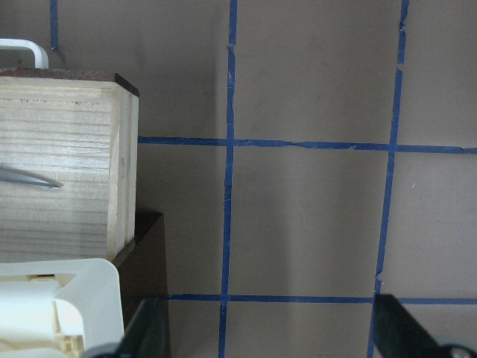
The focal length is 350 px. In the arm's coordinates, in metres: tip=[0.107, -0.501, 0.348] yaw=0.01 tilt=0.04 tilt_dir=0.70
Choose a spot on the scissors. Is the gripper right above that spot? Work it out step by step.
Scissors: at (10, 175)
Going straight down, the gripper lands at: (242, 197)
Gap right in the picture ≈ -0.260 m
Gap up in the picture ≈ 0.048 m
Picture right, in the arm's axes = (cos(yaw), sin(yaw)) = (cos(0.01), sin(0.01)) = (1.000, 0.010)
Picture up, in the arm's axes = (-sin(yaw), cos(yaw)) = (-0.010, 1.000)
Move = gap right · picture right + gap up · picture up = -0.260 · (1.000, 0.010) + 0.048 · (-0.010, 1.000) = (-0.260, 0.045) m
Target = tip + move = (0.107, -0.501) + (-0.260, 0.045) = (-0.153, -0.456) m
Length of the move = √((-0.260)² + 0.045²) = 0.264 m
Lined up (within 0.02 m)? 0.264 ≥ 0.02, so no
